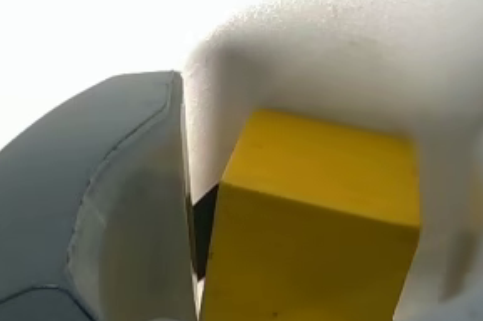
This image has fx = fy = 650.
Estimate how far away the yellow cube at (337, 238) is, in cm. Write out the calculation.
True size ≈ 4.0 cm
Edge pixels: (214, 215), (414, 253)
Size in pixels = sqrt((414 - 214)^2 + (253 - 215)^2) = 204 px
Distance = focal length * true size / size in pixels = 650 * 4.0 / 204 = 12.7 cm
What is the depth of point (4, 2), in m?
0.17
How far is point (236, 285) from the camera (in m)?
0.14
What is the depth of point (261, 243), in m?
0.14
